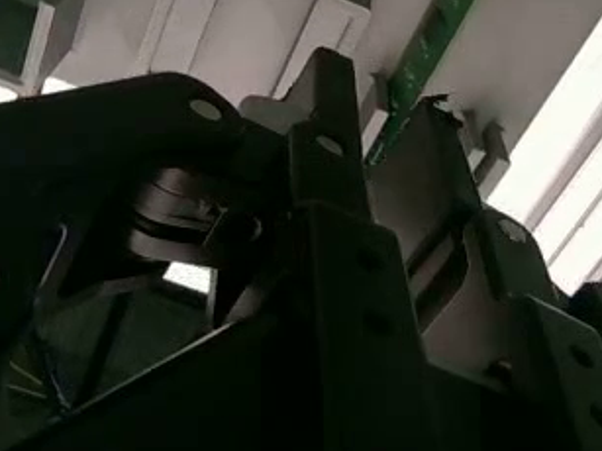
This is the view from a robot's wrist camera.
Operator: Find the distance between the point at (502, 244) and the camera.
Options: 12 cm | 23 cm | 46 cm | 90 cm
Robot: 12 cm
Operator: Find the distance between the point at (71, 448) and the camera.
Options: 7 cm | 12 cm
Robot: 7 cm
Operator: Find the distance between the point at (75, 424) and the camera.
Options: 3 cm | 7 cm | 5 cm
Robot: 7 cm
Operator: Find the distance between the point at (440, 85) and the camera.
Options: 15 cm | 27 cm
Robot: 27 cm
